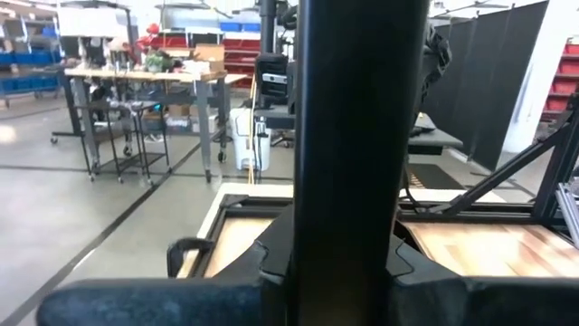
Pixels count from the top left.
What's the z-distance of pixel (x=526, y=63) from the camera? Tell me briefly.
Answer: Measured from the camera, pixel (x=526, y=63) is 117.0 in away.
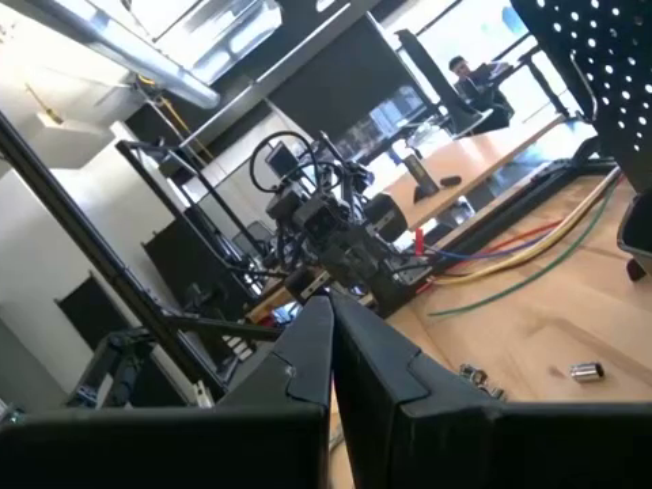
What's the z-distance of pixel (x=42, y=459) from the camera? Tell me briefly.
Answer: Measured from the camera, pixel (x=42, y=459) is 1.4 in away.
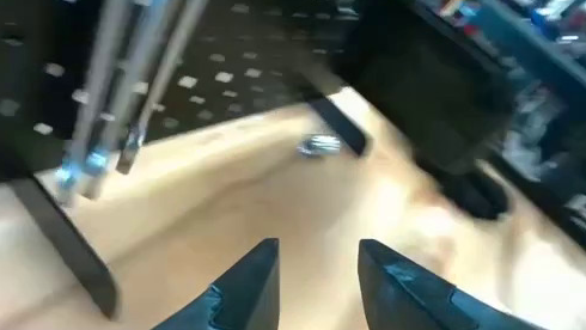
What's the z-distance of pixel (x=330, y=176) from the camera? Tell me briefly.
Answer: Measured from the camera, pixel (x=330, y=176) is 12.0 in away.
